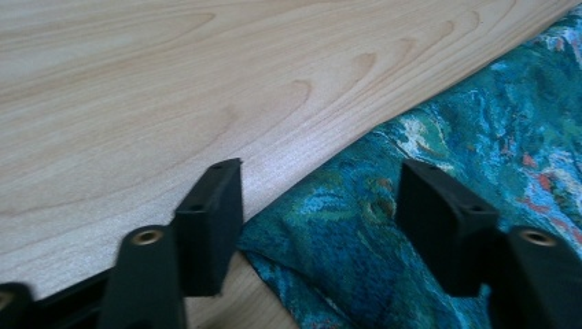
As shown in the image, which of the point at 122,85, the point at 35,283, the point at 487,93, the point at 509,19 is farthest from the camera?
the point at 509,19

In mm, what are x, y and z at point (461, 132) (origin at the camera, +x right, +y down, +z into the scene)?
(80, -15, 139)

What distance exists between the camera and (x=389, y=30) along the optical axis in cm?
18.8

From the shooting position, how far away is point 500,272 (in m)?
0.062

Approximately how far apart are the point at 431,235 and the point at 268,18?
14.6 centimetres

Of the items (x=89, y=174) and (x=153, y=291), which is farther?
(x=89, y=174)

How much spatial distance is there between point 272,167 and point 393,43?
0.393 feet

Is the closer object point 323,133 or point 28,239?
point 28,239

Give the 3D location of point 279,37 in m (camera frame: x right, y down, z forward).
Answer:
(-0.007, -0.070, 0.163)

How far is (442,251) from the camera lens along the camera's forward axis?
71 millimetres

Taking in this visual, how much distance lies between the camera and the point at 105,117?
118mm

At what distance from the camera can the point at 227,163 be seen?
0.304 feet

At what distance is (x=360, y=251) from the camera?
0.091 m

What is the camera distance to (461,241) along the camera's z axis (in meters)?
0.066

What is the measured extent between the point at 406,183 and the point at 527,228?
0.030m

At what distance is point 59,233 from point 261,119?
83 mm

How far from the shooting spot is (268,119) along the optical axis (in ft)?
0.439

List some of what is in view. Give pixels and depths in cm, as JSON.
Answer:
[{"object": "teal floral-patterned woven cloth", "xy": [455, 141], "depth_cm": 13.7}]
